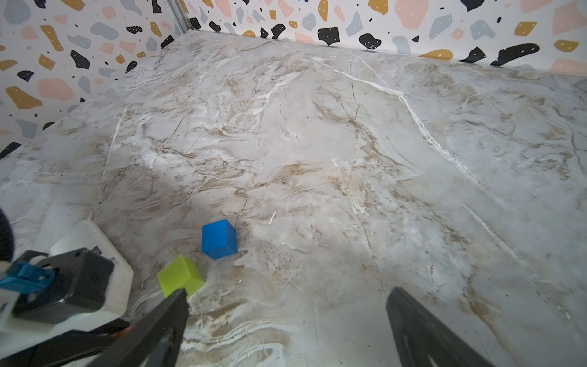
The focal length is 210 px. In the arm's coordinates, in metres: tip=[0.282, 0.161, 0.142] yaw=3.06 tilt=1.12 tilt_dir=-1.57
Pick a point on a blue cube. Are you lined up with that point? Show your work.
Blue cube: pixel (219, 238)
Going straight down, the gripper lands at: (309, 324)
Error right in the image ≈ -0.092 m
Error up in the image ≈ 0.075 m
Image right, in the arm's axes = (cos(yaw), sin(yaw)) = (cos(3.06), sin(3.06)) = (-0.997, 0.082)
Image up, in the arm's axes = (-sin(yaw), cos(yaw)) = (-0.082, -0.997)
Move = error right · image right + error up · image up = -0.092 · (-0.997, 0.082) + 0.075 · (-0.082, -0.997) = (0.086, -0.082) m
Target = tip + move = (0.282, 0.161) + (0.086, -0.082) = (0.368, 0.079) m
Distance to move = √(0.086² + (-0.082)²) = 0.119 m
Lined up (within 0.02 m)? 0.119 ≥ 0.02, so no
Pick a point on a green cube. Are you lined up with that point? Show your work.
Green cube: pixel (179, 279)
Going straight down, the gripper lands at: (309, 324)
Error right in the image ≈ -0.127 m
Error up in the image ≈ 0.037 m
Image right, in the arm's axes = (cos(yaw), sin(yaw)) = (cos(3.06), sin(3.06)) = (-0.997, 0.082)
Image up, in the arm's axes = (-sin(yaw), cos(yaw)) = (-0.082, -0.997)
Move = error right · image right + error up · image up = -0.127 · (-0.997, 0.082) + 0.037 · (-0.082, -0.997) = (0.124, -0.047) m
Target = tip + move = (0.282, 0.161) + (0.124, -0.047) = (0.406, 0.114) m
Distance to move = √(0.124² + (-0.047)²) = 0.133 m
Lined up (within 0.02 m)? 0.133 ≥ 0.02, so no
